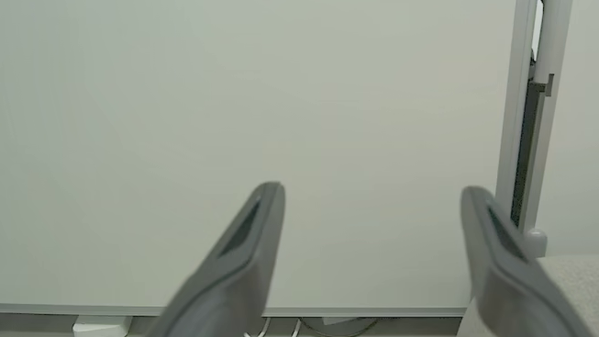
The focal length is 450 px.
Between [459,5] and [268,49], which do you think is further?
[268,49]

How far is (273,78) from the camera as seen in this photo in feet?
2.243

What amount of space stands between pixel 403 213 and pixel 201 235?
0.344m

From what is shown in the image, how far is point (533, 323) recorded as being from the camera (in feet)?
0.208

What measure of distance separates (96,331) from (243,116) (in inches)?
20.57

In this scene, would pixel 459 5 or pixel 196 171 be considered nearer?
pixel 459 5

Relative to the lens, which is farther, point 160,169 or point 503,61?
point 160,169

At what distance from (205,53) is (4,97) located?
1.085ft

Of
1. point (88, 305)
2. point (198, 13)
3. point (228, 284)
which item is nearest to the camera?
point (228, 284)

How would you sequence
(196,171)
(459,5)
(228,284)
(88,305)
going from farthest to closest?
(88,305) > (196,171) > (459,5) > (228,284)

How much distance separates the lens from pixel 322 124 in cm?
69.7

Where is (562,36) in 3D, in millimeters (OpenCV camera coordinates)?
(373, -190, 590)

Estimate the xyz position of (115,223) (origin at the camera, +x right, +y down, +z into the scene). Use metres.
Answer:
(-0.308, 0.094, 0.818)

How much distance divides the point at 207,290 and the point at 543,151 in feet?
2.295

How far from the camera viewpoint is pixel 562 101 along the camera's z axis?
62.2cm

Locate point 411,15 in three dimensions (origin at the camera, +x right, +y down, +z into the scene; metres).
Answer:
(0.156, -0.216, 0.619)

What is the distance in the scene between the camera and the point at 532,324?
64mm

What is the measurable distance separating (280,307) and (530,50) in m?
0.599

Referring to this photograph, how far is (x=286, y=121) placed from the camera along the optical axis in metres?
0.704

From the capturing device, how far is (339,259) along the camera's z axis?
778 mm

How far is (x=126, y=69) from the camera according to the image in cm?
71.6

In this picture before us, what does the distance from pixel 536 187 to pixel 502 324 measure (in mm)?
694

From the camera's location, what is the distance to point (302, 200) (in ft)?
2.457
